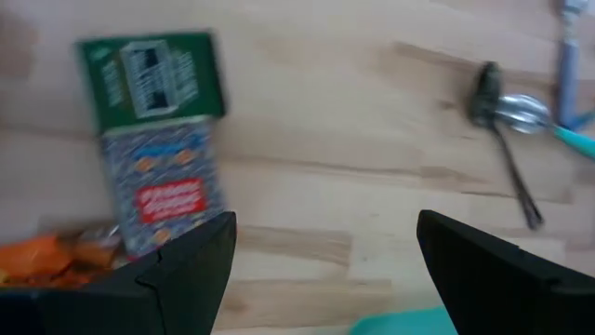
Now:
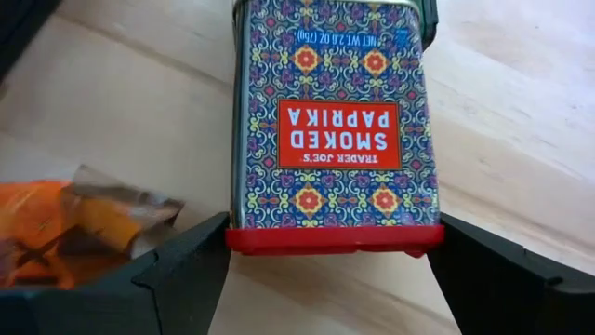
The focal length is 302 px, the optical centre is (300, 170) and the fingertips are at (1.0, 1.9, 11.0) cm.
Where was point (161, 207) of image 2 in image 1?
[115, 236]
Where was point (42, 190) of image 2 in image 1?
[44, 244]
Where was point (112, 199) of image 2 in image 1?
[89, 240]
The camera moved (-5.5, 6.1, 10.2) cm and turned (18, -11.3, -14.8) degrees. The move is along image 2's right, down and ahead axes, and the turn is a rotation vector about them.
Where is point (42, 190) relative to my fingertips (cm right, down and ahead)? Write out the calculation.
In image 1: (44, 244)
Lens distortion: small
Without the rotation = (44, 244) rotated by (-18, 11.3, 14.8) degrees = (94, 275)
Disparity in y = 275 − 190 = 85 px
Pixels from centre = 275 − 170 = 105 px
Depth = (focal length × move down − pixels from centre × move ahead) ÷ disparity = (302 × 6.1 − 105 × 10.2) ÷ 85 = (1842.2 − 1071) ÷ 85 = 771.2 ÷ 85 = 9.1 cm
Right of the camera ≈ -7.9 cm
Down from the camera ≈ 0.6 cm
From the fingertips = (right, down, depth) − fingertips = (-7.9, 0.6, 9.1) − (1.0, 1.9, 11.0) = (-8.9, -1.3, -1.9) cm
Is that point where the fingertips would close? no
